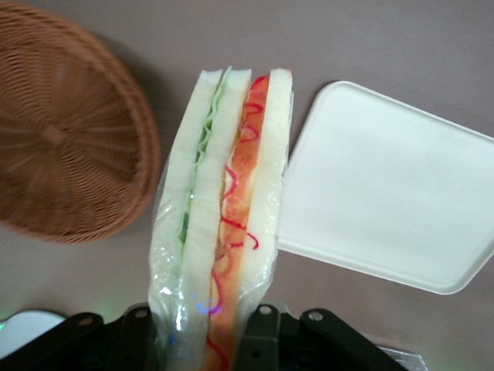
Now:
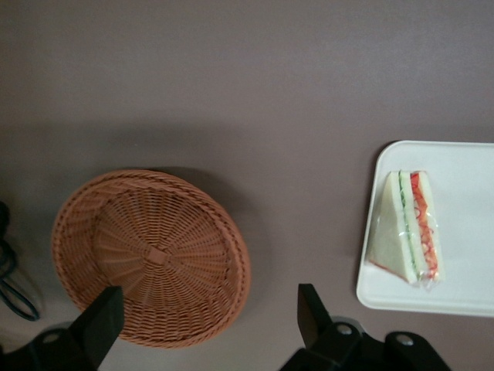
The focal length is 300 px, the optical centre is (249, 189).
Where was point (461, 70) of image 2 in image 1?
[421, 26]
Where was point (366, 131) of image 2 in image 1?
[316, 61]
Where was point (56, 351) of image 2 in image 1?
on the gripper
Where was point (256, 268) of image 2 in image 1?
hidden
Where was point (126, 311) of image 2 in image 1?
[5, 194]
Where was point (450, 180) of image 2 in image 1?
[377, 138]
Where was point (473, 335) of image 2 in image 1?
[351, 289]
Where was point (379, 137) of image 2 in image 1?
[327, 72]
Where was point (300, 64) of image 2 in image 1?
out of view
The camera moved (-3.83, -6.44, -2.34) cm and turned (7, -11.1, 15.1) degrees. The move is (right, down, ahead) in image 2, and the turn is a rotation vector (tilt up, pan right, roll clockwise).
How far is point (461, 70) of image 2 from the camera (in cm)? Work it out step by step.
Match in image 1: (421, 26)
Lens distortion: small
With the camera's turn undone = (421, 26) rotated by (-7, 11.1, -15.1) degrees = (443, 6)
Disparity in y = 6 - 70 = -64 px
Pixels from centre = 6 - 189 = -183 px
Depth = (focal length × move down - pixels from centre × move ahead) / disparity = (300 × (-6.44) - (-183) × (-2.34)) / (-64) = (-1932 - 428.22) / (-64) = -2360.22 / (-64) = 36.9 cm
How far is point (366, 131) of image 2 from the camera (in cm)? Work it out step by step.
Match in image 1: (316, 61)
Lens distortion: small
With the camera's turn undone = (316, 61) rotated by (-7, 11.1, -15.1) degrees = (343, 76)
Disparity in y = 76 - 131 = -55 px
Pixels from centre = 76 - 189 = -113 px
Depth = (focal length × move down - pixels from centre × move ahead) / disparity = (300 × (-6.44) - (-113) × (-2.34)) / (-55) = (-1932 - 264.42) / (-55) = -2196.42 / (-55) = 39.9 cm
